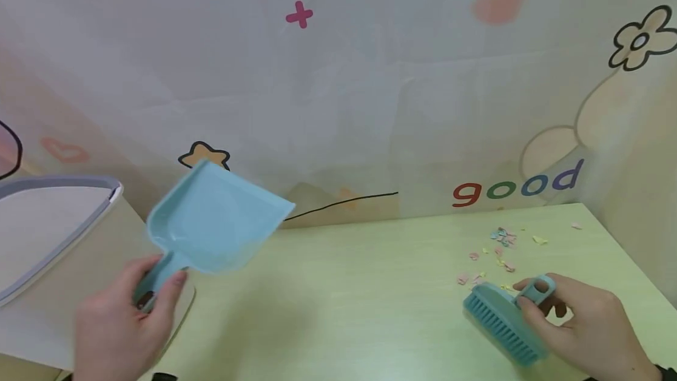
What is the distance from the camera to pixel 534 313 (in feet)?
1.095

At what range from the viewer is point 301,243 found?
25.58 inches

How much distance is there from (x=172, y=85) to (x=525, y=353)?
0.662 metres

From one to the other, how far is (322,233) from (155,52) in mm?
445

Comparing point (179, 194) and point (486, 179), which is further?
point (486, 179)

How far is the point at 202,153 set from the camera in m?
0.542

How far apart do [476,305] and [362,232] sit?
0.894 feet

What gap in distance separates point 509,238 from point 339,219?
1.139ft

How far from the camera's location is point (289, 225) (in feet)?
2.189

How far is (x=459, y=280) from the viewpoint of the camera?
54.7 cm

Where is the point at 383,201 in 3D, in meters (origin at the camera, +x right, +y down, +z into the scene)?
(0.094, 0.026, 0.640)

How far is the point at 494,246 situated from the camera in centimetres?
59.3

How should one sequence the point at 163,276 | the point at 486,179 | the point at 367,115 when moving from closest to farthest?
the point at 163,276 < the point at 367,115 < the point at 486,179

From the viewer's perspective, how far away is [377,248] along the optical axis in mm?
627

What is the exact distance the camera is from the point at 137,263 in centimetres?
32.9

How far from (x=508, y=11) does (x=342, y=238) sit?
0.502 m

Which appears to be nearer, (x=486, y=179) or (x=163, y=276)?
(x=163, y=276)

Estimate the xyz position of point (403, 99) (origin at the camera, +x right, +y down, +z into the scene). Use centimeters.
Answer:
(10.4, -16.1, 49.8)

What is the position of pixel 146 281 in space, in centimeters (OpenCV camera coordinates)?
(-20.5, 10.8, 33.7)

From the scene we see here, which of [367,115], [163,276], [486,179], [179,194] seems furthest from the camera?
[486,179]

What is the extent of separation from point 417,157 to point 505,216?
26.0 cm

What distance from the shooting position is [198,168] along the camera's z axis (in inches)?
16.05
